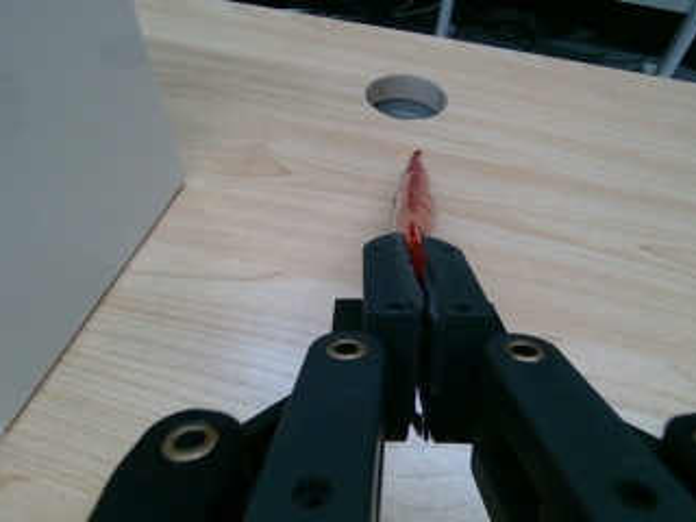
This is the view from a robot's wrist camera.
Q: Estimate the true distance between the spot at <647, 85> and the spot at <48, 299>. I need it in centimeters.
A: Best guess: 36.2 centimeters.
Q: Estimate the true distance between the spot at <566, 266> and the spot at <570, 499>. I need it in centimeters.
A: Best guess: 17.7 centimeters.
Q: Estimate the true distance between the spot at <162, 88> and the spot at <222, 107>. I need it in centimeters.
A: Best guess: 4.3 centimeters.
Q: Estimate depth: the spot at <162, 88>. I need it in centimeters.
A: The depth is 28.5 centimeters.
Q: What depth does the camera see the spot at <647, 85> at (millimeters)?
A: Maybe 309 millimeters.
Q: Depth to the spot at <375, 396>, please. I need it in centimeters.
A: It's roughly 6.3 centimeters from the lens.
